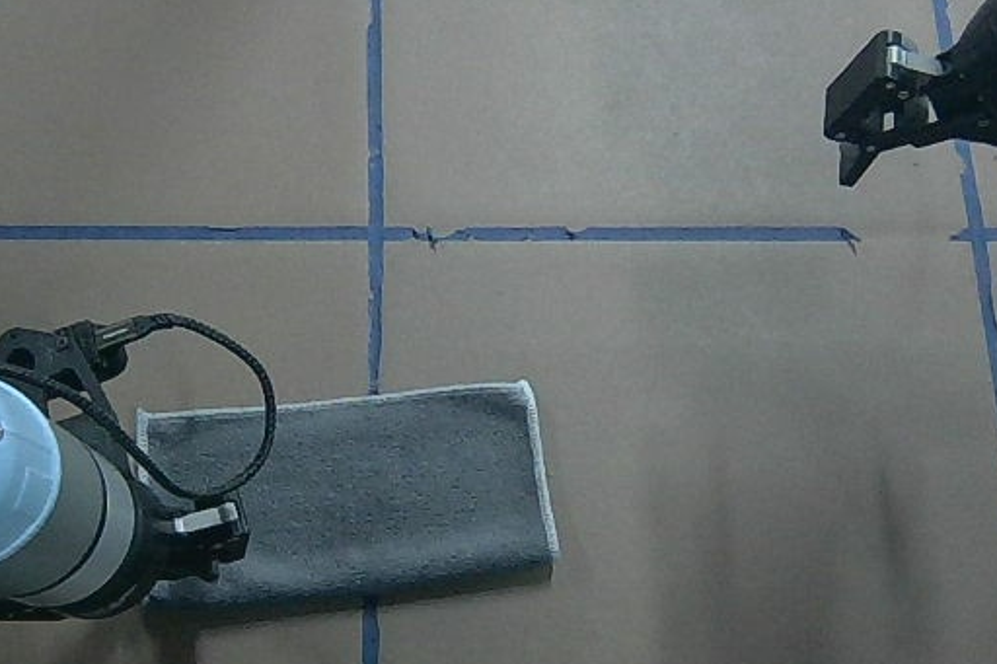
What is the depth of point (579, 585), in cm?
81.7
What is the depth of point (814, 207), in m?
0.906
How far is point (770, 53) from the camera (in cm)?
94.7
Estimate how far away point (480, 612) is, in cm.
80.8
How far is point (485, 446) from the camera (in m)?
0.840
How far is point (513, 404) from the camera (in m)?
0.848
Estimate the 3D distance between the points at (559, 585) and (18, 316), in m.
0.383
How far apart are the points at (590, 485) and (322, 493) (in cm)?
16.5
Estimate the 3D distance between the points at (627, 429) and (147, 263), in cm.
32.9
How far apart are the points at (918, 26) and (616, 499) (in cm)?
42.0
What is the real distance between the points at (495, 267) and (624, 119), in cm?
14.5
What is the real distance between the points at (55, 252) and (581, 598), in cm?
40.5
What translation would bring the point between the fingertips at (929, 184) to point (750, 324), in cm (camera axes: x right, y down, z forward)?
-5.9, 6.8, 14.7
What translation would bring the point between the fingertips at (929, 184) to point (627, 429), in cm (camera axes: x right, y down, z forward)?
-14.3, 13.5, 11.7
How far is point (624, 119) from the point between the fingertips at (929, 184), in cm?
25.0
